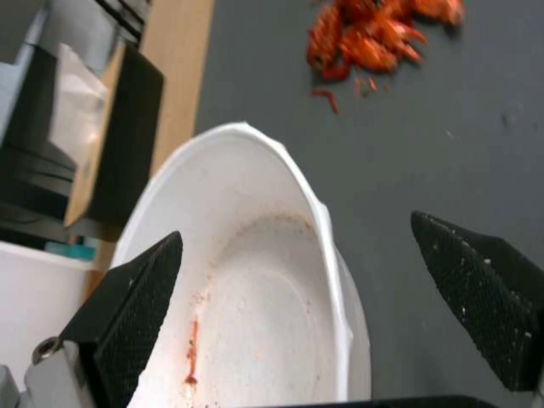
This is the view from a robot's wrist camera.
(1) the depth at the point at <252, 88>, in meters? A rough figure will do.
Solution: Around 0.35 meters.
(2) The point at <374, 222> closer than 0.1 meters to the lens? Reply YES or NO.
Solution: NO
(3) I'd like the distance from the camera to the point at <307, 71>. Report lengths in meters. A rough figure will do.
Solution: Approximately 0.30 meters.
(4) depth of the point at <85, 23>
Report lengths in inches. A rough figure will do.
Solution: Roughly 93 inches from the viewpoint.
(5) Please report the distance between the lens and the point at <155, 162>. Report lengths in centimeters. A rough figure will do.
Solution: Approximately 45 centimeters.
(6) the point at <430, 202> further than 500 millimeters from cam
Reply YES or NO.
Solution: NO
